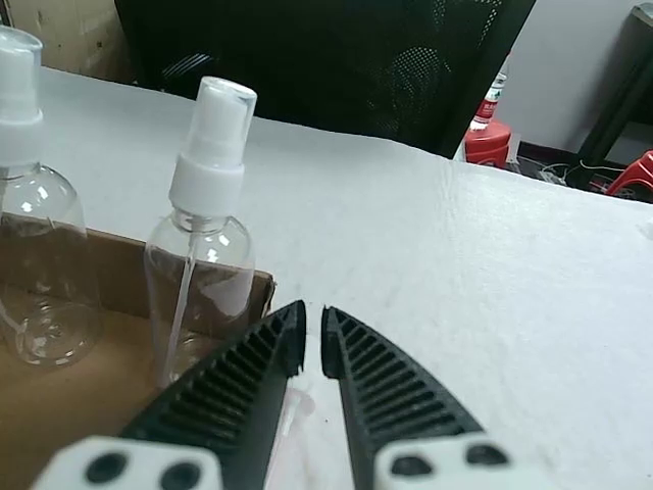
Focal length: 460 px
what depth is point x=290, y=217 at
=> Approximately 33.8 centimetres.
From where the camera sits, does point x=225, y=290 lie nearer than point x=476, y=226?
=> Yes.
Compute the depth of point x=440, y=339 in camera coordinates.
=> Approximately 27.8 centimetres.
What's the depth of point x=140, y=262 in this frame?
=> Approximately 22.3 centimetres.
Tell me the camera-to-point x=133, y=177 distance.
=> Approximately 34.2 centimetres.
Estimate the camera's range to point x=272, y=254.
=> Approximately 30.6 centimetres.
